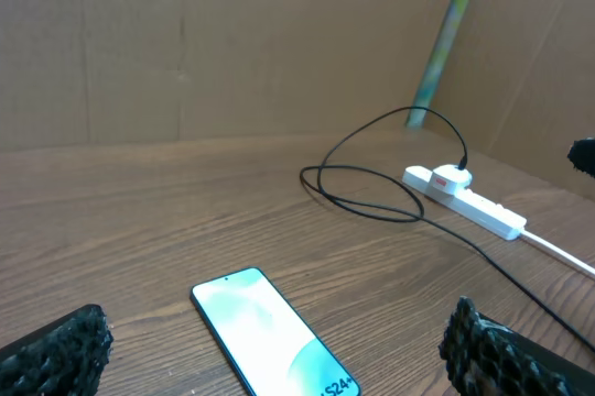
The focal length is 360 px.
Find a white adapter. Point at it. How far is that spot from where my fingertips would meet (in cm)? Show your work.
Where the fingertips would meet: pixel (280, 325), depth ≈ 9.5 cm
White adapter: pixel (443, 183), depth ≈ 58.2 cm
Ahead = object depth - fingertip depth = 58.2 - 9.5 = 48.7 cm
Right of the fingertips ≈ 26.1 cm
Down from the fingertips ≈ -6.0 cm
Straight-line distance = sqrt(ahead^2 + right^2 + down^2) = sqrt(48.7^2 + 26.1^2 + (-6.0)^2) = 55.6 cm
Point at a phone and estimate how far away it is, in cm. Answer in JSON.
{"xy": [284, 362], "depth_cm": 28.0}
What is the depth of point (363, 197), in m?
0.58
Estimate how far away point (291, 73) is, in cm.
72.5
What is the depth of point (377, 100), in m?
0.91
